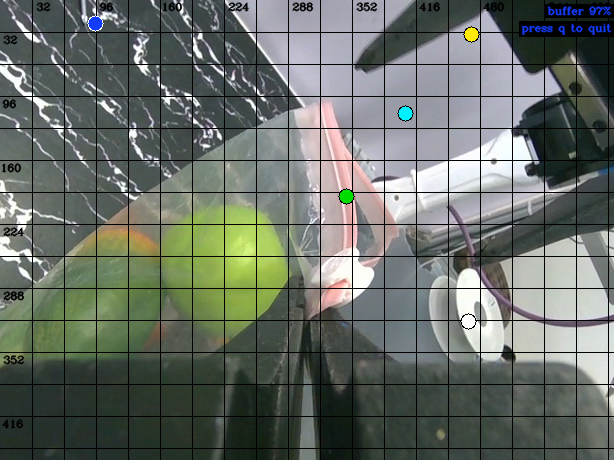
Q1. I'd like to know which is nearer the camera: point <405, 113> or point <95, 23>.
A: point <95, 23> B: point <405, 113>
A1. A

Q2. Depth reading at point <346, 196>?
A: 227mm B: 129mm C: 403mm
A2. B

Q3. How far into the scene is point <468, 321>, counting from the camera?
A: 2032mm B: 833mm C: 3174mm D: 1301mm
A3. B

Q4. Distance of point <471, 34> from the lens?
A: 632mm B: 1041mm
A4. A

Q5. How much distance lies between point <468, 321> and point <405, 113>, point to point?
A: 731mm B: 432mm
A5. B

